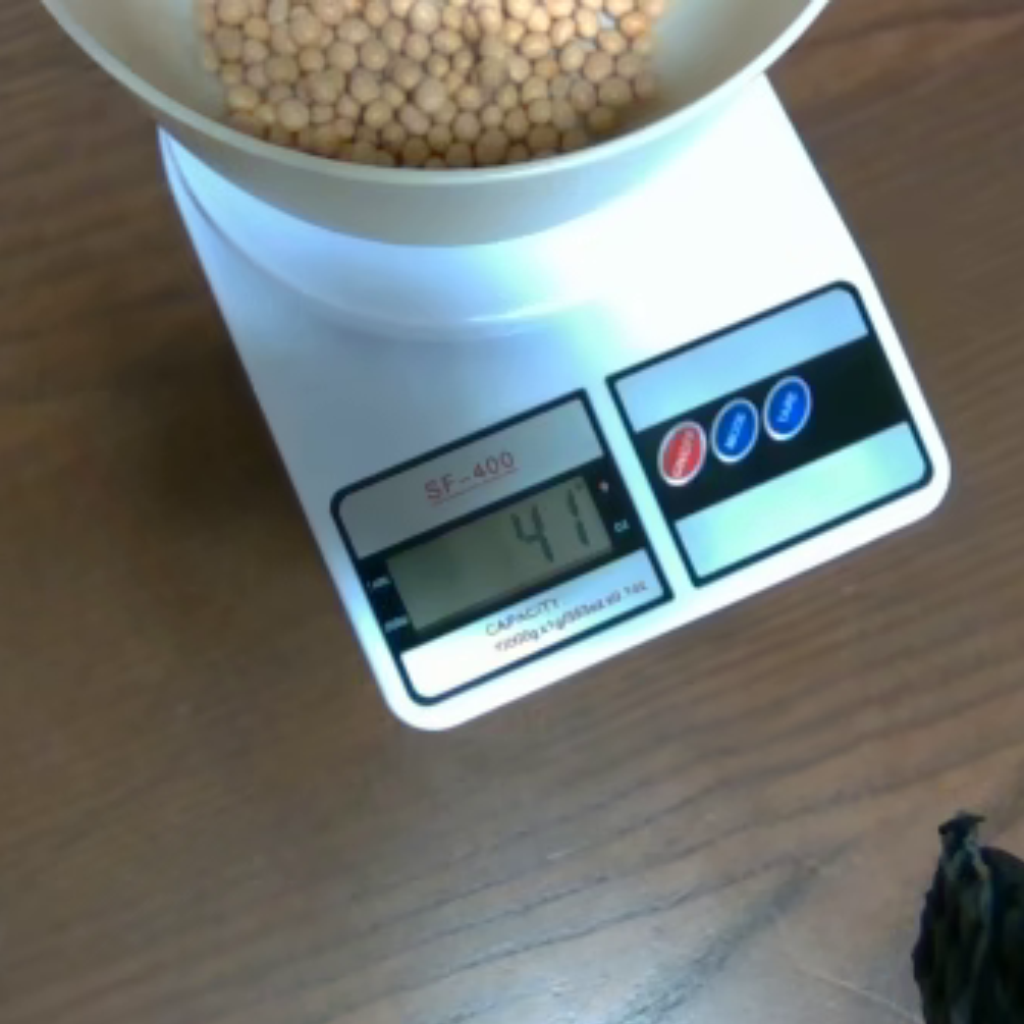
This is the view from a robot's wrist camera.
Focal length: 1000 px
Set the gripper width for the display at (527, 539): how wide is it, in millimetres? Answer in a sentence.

The display at (527, 539) measures 20 mm across.

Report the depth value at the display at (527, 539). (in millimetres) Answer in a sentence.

The estimated depth of the display at (527, 539) from the camera is 241 mm.

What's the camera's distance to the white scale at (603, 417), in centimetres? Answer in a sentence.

The distance between the lens and the white scale at (603, 417) is 24 cm.

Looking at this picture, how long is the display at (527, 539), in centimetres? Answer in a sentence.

Taking its longest dimension, the display at (527, 539) measures about 5 cm.

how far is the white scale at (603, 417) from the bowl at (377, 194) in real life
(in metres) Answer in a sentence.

The distance from the bowl at (377, 194) to the white scale at (603, 417) is 0.09 m.

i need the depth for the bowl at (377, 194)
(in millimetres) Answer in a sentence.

The range from the camera to the bowl at (377, 194) is 167 mm.

